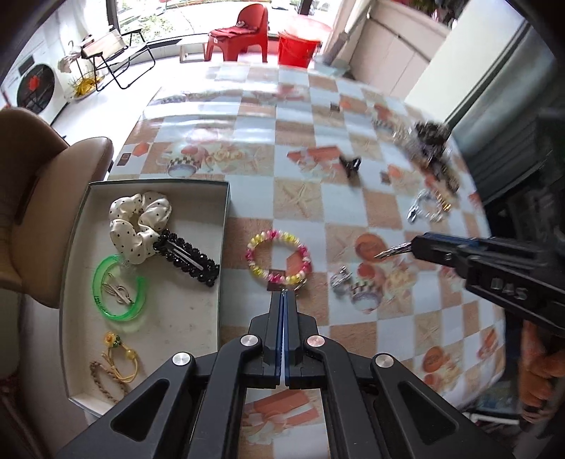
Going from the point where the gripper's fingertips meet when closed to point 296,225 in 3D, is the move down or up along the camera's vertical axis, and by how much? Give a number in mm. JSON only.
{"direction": "up", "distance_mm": 54}

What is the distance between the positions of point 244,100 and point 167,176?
8.00 inches

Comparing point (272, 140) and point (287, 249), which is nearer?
point (287, 249)

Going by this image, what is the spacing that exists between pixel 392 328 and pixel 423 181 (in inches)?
11.13

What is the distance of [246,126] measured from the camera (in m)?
0.314

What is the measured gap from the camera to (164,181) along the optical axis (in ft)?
0.740

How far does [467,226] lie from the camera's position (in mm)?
341

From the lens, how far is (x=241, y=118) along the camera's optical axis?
12.57 inches

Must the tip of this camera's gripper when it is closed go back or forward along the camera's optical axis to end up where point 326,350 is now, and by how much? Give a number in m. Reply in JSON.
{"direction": "back", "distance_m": 0.058}

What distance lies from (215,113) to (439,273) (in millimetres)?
459

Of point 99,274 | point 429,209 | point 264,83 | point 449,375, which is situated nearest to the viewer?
point 99,274

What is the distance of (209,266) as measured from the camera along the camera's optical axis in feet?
0.733

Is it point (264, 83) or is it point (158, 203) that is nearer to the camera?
point (158, 203)

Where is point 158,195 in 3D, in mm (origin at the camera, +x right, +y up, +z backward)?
(-158, 58, -236)

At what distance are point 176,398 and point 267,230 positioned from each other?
22.3 cm

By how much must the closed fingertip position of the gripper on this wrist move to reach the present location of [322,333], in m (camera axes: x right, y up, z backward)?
(0.043, -0.070, -0.099)

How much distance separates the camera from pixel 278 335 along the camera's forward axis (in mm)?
85

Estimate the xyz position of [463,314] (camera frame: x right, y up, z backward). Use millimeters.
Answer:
(316, -129, -271)

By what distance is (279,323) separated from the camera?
0.093 meters

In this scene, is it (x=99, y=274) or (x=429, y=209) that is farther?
(x=429, y=209)

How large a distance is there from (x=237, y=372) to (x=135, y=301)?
196 mm

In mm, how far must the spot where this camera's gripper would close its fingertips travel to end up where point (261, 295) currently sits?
110

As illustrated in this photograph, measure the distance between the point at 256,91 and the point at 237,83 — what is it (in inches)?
1.95

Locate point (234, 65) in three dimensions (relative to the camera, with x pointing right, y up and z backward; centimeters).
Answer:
(-11.6, 40.1, -36.9)

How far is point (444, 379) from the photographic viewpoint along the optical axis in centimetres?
22.4

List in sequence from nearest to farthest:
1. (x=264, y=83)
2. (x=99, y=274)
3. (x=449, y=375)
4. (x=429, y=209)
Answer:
(x=99, y=274), (x=449, y=375), (x=429, y=209), (x=264, y=83)

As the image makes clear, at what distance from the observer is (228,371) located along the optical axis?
0.201ft
